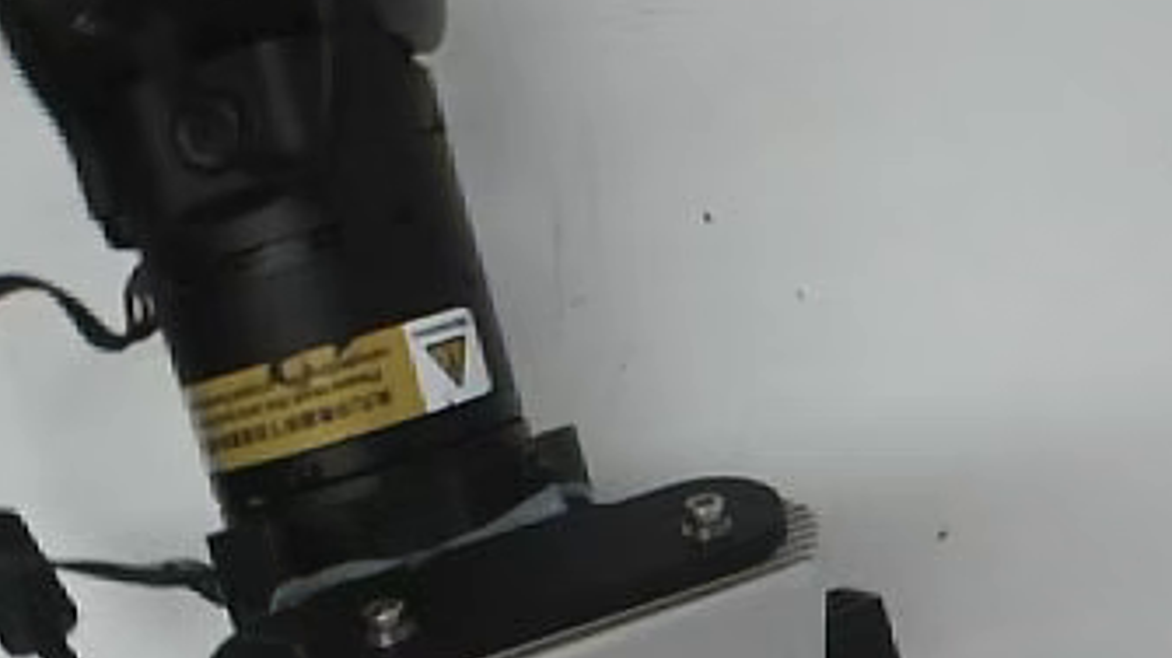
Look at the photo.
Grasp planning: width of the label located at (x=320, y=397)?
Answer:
1.4cm.
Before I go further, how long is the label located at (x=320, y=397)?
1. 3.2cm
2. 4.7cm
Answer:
2
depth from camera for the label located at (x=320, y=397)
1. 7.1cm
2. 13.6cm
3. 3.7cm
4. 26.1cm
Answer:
4
